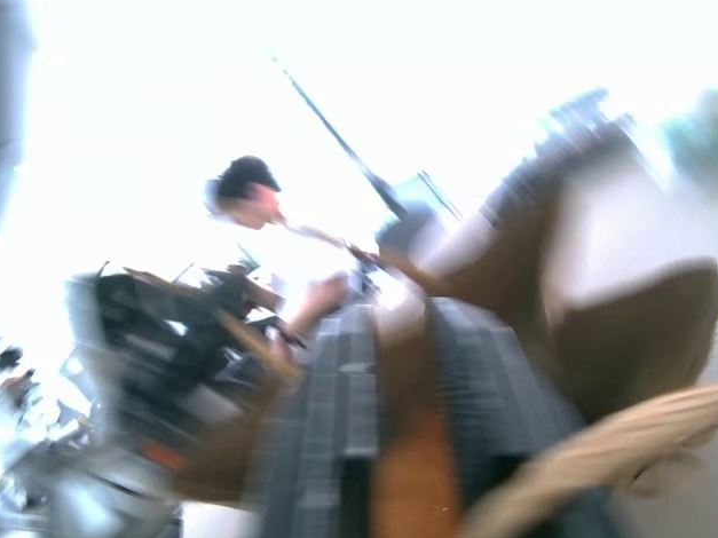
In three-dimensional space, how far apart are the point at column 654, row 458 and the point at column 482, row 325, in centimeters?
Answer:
I get 3.6 cm.
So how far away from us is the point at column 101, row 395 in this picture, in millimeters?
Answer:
Roughly 197 mm from the viewpoint.
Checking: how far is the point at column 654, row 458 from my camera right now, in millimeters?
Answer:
76 mm or so.
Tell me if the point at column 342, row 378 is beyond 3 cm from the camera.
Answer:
Yes.
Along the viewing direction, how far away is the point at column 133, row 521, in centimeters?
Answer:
Depth: 24.0 cm.
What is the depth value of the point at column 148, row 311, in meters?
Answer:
Its depth is about 0.204 m.
